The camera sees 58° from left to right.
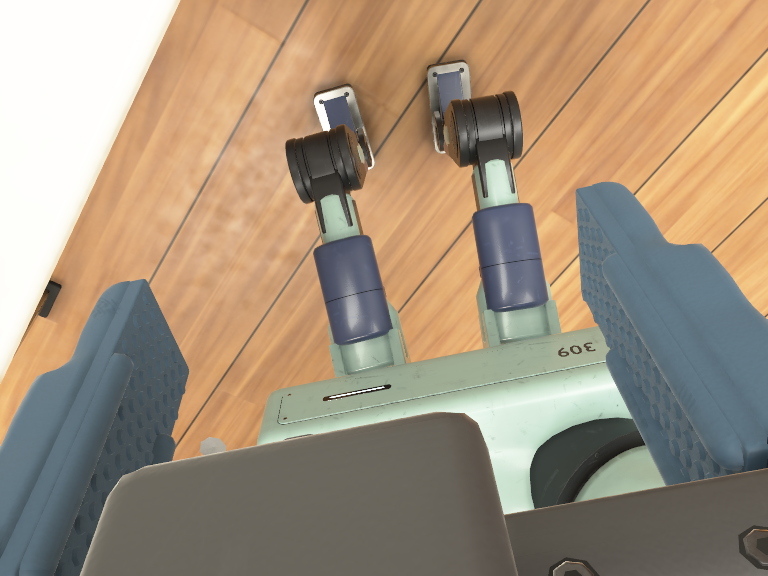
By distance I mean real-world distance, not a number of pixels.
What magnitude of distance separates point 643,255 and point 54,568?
0.342 feet

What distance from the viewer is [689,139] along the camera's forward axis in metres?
1.308

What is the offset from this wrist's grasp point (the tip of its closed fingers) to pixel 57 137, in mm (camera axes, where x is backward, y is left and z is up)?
(-234, 181, 84)

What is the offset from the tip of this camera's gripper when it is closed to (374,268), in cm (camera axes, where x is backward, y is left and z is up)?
(-65.5, 0.8, 2.2)

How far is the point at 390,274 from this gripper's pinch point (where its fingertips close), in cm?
128.1

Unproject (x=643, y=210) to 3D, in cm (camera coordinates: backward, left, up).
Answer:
(-13.4, -5.0, 1.5)

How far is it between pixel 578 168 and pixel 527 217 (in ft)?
1.925

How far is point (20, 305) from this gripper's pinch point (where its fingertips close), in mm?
379

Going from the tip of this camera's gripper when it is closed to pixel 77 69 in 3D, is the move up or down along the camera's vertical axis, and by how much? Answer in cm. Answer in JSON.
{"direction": "up", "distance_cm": 11.7}

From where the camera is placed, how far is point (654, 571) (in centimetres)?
6.4

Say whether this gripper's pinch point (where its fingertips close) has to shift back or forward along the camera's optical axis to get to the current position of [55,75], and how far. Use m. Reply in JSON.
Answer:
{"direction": "forward", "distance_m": 0.215}

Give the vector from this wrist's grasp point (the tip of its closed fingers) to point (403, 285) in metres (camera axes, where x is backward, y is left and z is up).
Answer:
(-1.298, -0.044, 0.005)

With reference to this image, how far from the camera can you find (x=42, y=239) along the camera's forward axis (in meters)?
0.428

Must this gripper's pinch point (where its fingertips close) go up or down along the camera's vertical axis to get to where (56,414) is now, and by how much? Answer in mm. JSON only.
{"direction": "down", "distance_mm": 22}

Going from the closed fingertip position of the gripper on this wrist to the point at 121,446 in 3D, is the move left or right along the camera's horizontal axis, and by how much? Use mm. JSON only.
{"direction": "left", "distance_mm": 45}

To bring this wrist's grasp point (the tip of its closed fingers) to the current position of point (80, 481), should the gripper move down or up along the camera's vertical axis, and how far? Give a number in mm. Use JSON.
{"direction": "down", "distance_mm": 31}

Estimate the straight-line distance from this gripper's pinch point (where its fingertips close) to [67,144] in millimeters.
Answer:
306

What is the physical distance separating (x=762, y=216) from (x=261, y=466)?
157.6cm

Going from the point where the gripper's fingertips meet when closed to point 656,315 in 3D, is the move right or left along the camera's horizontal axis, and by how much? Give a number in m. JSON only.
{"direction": "right", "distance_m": 0.046}

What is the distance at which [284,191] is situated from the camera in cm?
131.8
